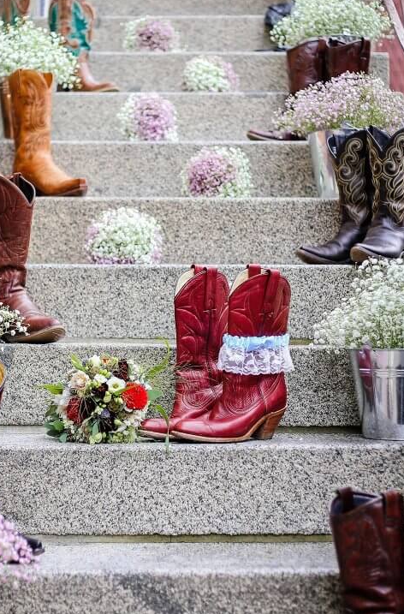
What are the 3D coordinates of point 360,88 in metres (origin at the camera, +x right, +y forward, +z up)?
(0.51, 3.25, 0.70)

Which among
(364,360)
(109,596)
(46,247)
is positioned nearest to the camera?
(109,596)

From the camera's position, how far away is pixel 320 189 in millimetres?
3239

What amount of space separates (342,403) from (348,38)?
6.04 ft

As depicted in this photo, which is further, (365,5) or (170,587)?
(365,5)

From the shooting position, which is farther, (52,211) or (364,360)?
(52,211)

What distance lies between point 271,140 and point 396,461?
178 centimetres

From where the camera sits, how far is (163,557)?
1886 millimetres

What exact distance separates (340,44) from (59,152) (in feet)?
3.57

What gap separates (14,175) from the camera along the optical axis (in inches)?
104

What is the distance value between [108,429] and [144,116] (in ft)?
5.81

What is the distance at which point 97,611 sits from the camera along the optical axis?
1767mm

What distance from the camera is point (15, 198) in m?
2.57

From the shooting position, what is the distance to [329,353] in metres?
2.33

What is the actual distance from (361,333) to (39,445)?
722 millimetres

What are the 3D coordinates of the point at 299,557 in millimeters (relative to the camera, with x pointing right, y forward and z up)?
(179, 1881, -461)

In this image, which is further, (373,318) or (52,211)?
(52,211)

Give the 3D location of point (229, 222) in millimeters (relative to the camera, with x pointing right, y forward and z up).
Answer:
(85, 3064, 258)

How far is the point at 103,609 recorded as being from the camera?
177cm

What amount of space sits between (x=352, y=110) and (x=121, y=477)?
1.70 metres

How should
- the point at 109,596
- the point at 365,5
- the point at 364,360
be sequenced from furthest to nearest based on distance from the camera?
the point at 365,5 → the point at 364,360 → the point at 109,596

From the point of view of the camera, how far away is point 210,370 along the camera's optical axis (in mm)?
2257

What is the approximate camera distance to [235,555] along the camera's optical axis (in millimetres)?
1903
